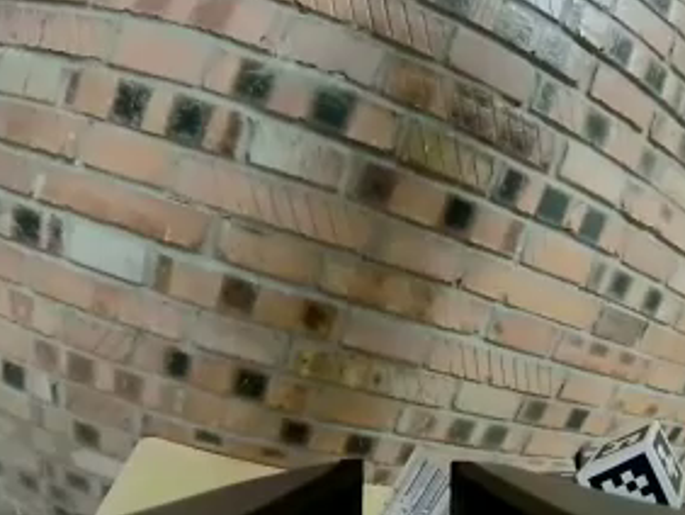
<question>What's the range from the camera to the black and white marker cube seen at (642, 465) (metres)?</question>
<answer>~0.242 meters</answer>
